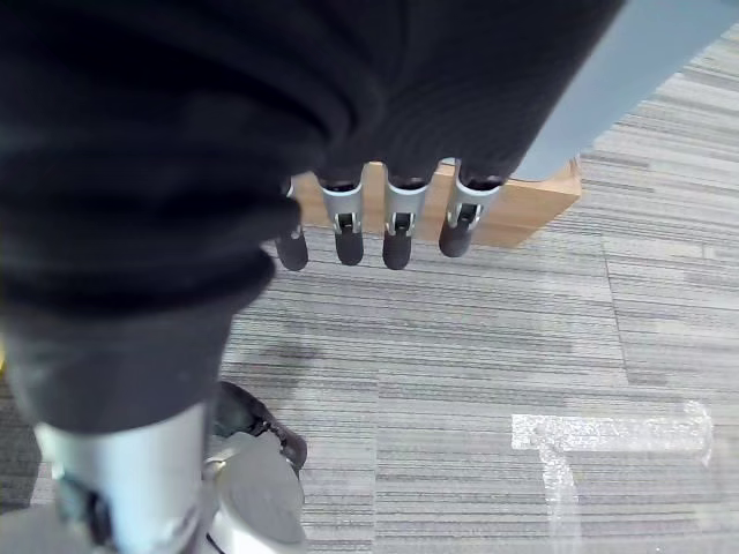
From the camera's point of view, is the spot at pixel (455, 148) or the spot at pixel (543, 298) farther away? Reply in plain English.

Depth comparison of the spot at pixel (543, 298) and the spot at pixel (455, 148): the farther is the spot at pixel (543, 298).

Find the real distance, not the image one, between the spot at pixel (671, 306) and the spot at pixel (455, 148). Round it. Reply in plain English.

Taking depth into account, the spot at pixel (671, 306) and the spot at pixel (455, 148) are 34 inches apart.

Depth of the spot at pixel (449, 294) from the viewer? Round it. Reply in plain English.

The depth of the spot at pixel (449, 294) is 26 inches.

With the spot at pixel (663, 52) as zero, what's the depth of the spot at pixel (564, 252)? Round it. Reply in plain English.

The front-to-back separation from the spot at pixel (663, 52) back to the spot at pixel (564, 252) is 16 inches.

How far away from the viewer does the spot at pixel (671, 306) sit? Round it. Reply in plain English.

The camera is separated from the spot at pixel (671, 306) by 28 inches.

